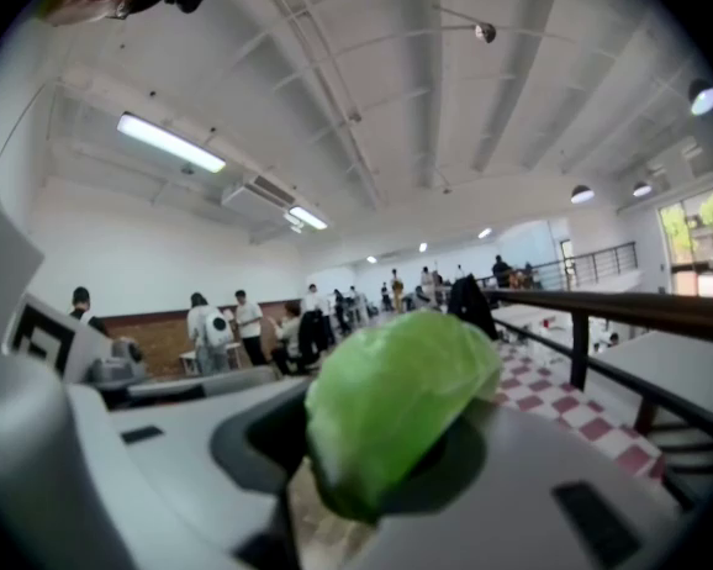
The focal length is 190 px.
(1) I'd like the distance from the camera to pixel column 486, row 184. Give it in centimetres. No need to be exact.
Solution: 409
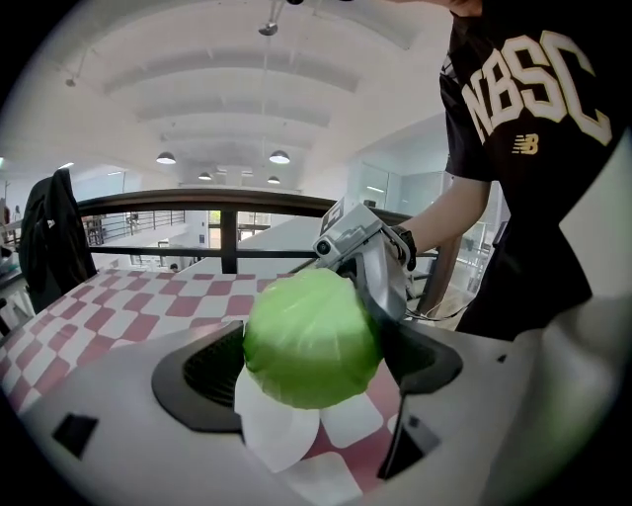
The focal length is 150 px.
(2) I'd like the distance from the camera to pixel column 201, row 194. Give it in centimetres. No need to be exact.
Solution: 42
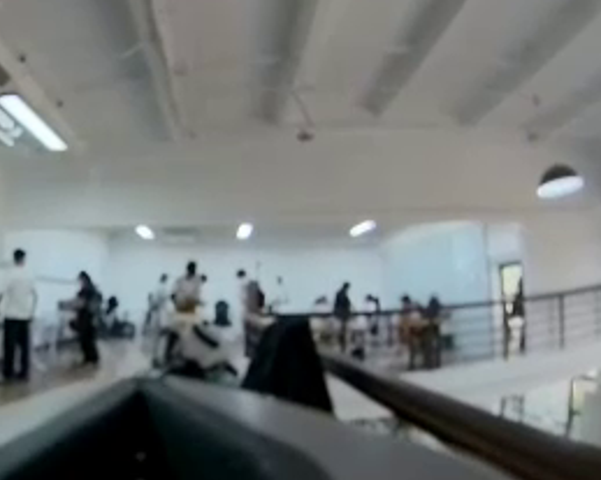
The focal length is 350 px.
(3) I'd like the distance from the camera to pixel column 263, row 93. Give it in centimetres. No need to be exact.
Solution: 427
